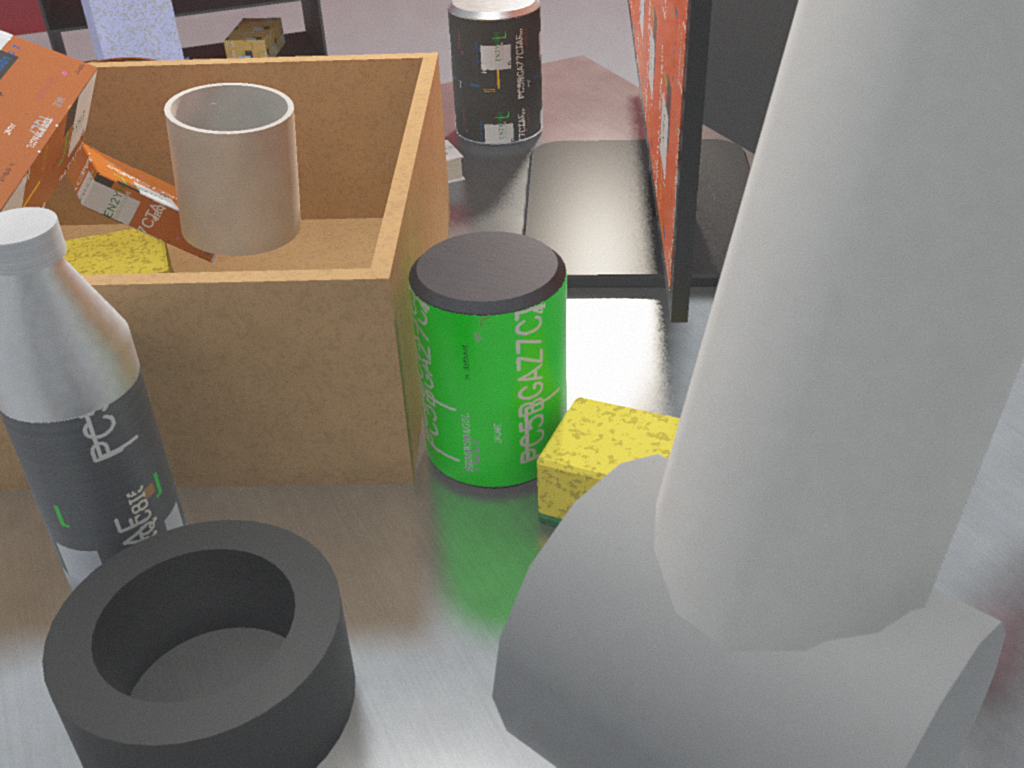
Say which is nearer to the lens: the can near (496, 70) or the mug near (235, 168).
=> the mug
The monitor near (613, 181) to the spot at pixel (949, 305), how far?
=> 61.1 cm
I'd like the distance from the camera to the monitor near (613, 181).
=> 78.7 cm
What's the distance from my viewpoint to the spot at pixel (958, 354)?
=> 19.7 cm
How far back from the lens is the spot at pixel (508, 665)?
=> 25.1 cm
